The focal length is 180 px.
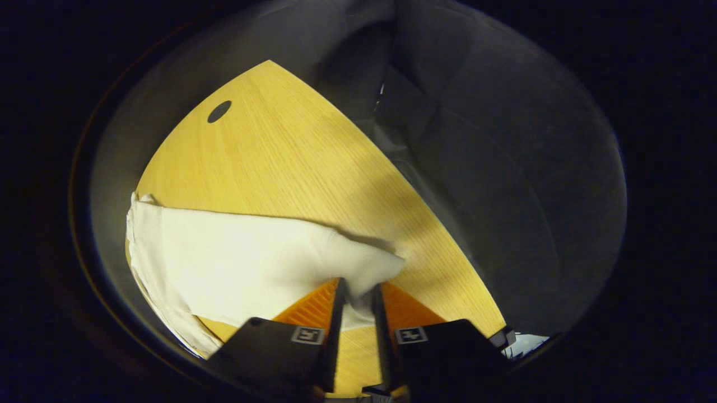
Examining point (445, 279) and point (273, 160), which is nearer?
point (445, 279)

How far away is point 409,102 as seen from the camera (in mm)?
500

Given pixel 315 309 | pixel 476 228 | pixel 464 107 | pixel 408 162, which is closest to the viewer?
pixel 315 309

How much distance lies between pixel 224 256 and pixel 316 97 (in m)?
0.254

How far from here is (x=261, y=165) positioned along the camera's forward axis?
0.594 feet

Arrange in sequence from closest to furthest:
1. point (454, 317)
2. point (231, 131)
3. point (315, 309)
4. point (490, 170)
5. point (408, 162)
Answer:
point (315, 309) < point (454, 317) < point (231, 131) < point (490, 170) < point (408, 162)

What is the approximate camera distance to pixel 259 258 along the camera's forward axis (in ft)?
0.515

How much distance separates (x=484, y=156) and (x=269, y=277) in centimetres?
53.2

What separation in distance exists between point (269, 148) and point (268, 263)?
0.475ft

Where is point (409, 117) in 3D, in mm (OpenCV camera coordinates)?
(183, -364, 574)

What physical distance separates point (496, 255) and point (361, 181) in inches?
28.33

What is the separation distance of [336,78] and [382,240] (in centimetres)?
59.0

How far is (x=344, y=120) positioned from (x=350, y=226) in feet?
0.447

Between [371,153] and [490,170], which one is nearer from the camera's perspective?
[371,153]

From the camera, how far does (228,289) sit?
148 mm

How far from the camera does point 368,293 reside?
0.138m

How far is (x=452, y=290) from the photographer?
14.8 cm

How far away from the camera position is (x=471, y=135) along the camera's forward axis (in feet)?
1.230

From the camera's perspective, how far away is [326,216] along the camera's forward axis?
0.546 feet

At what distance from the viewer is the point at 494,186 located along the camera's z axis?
0.409 m

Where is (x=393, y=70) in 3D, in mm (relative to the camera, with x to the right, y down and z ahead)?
(112, -497, 423)

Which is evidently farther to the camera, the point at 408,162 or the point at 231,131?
the point at 408,162

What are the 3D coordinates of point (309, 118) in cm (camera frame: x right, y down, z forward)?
(-6.0, -12.0, 19.1)
